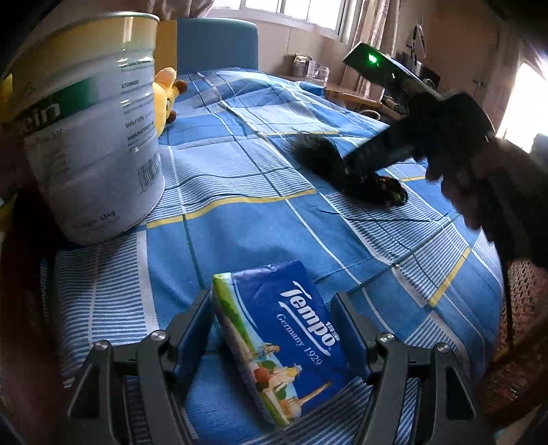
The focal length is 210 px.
Tell me: point column 291, row 64 or point column 286, row 363, which is nearer the camera?

point column 286, row 363

Please estimate how far point column 312, row 79 lies from point column 315, row 222. I need it in millimeters.

1356 millimeters

From the camera, how far is point column 170, row 72 (millimeters)?

203 millimeters

Now determine: point column 380, row 208 or point column 312, row 79, which is farther from the camera?

point column 312, row 79

Estimate how far from the lens point column 315, row 222 is. I need it in millimeters.

177 millimeters

what depth is point column 413, row 255 at
I need it in millimeters.

165 millimeters

